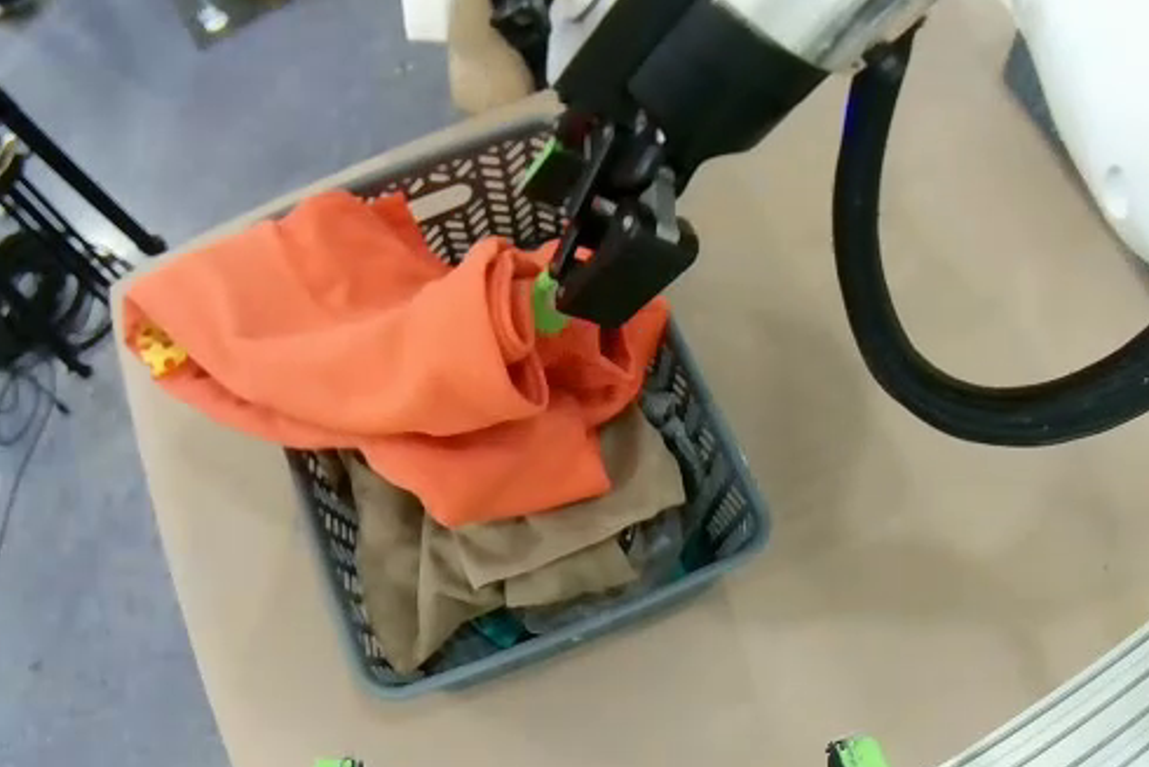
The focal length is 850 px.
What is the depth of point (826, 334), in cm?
58.3
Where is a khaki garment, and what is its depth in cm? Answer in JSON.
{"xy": [519, 552], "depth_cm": 42.9}
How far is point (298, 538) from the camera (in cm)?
55.9
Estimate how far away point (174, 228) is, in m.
1.672
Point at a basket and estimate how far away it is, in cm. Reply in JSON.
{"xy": [460, 193], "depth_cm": 53.4}
